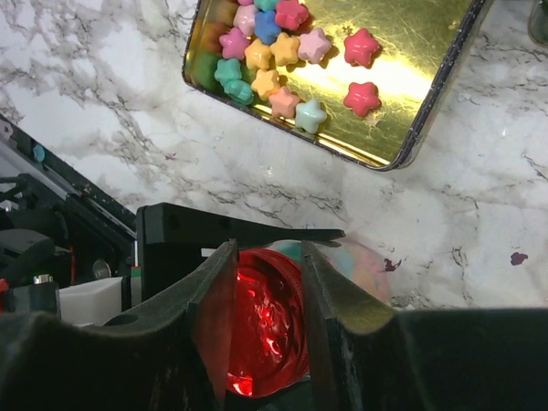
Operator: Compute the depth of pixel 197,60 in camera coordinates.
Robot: Roughly 269 millimeters.
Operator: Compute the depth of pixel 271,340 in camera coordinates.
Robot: Roughly 150 millimeters.
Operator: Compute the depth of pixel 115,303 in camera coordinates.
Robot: Roughly 177 millimeters.
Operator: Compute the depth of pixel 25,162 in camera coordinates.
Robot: Roughly 469 millimeters.
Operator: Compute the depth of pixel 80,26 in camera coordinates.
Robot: Roughly 388 millimeters.
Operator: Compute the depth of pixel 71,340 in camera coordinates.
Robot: Roughly 40 millimeters.
